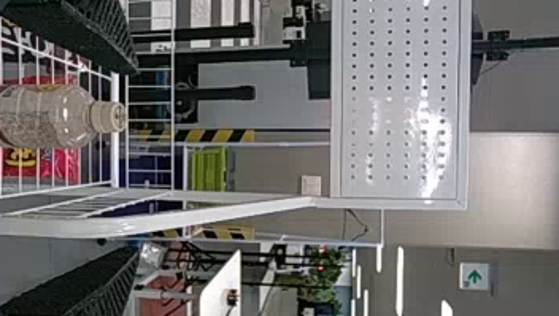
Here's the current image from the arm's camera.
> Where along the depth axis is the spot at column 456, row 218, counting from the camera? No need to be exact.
Roughly 2.0 m
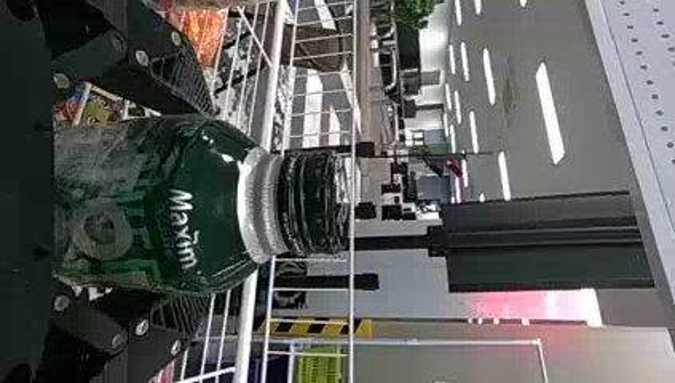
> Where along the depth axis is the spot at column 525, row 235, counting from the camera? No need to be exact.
Roughly 1.2 m
